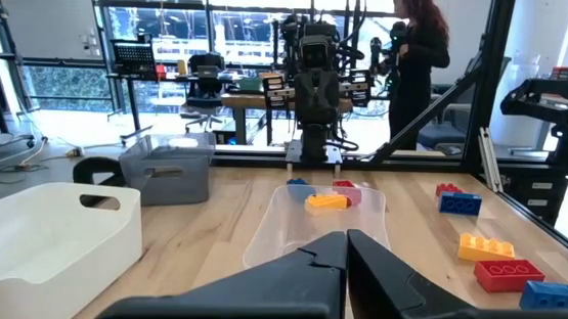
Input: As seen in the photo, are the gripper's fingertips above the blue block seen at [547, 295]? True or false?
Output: True.
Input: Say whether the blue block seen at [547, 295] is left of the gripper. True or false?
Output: false
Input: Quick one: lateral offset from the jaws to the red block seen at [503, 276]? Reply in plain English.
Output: Laterally, the red block seen at [503, 276] lies away from the gripper tips by 203 mm right.
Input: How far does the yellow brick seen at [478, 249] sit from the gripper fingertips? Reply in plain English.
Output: Distance from the fingertips to the yellow brick seen at [478, 249]: 386 mm.
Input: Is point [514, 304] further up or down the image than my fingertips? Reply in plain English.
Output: In the image, point [514, 304] appears further down.
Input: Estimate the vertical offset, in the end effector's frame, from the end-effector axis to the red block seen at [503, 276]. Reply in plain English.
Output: Relative to where the jaws point in the wrist view, the red block seen at [503, 276] is 168 mm down.
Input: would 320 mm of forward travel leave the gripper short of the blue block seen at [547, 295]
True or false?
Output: false
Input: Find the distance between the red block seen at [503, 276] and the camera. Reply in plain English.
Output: Measured from the camera, the red block seen at [503, 276] is 373 mm away.
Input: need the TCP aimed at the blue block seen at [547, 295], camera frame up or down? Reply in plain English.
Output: Judging by the wrist camera, the tool tip reaches alignment with the blue block seen at [547, 295] by moving down.
